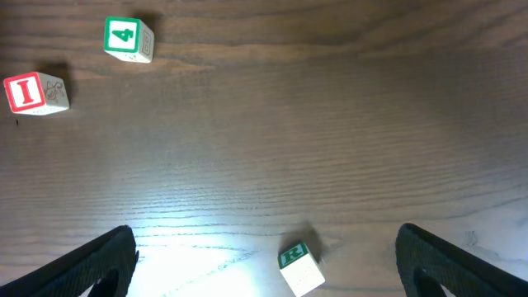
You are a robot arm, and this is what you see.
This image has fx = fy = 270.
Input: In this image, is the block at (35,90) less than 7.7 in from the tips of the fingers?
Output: no
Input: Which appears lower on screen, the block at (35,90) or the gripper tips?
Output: the gripper tips
